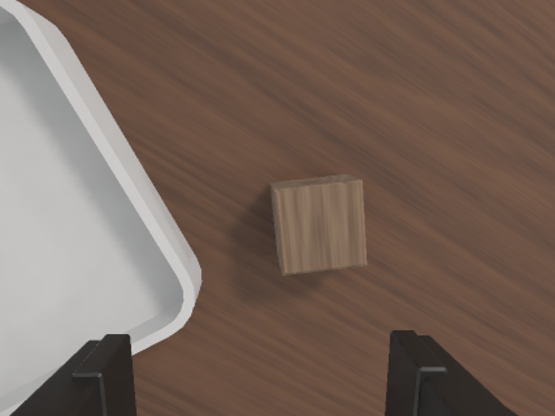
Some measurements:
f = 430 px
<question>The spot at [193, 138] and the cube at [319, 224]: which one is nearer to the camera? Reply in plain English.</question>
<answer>Depth-wise, of the spot at [193, 138] and the cube at [319, 224], the nearer is the cube at [319, 224].</answer>
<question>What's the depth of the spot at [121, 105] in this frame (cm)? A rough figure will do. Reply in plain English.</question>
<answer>The camera sees the spot at [121, 105] at a depth of 22cm.</answer>
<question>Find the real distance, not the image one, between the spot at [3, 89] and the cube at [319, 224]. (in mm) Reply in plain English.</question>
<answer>The straight-line distance between the spot at [3, 89] and the cube at [319, 224] is 164mm.</answer>
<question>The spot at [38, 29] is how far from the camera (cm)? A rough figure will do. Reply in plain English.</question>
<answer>The z-distance from the camera to the spot at [38, 29] is 18cm.</answer>
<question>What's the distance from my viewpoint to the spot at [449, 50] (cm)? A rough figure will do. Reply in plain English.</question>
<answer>The spot at [449, 50] appears at a camera distance of 23cm.</answer>
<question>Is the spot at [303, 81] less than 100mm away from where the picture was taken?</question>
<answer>no</answer>
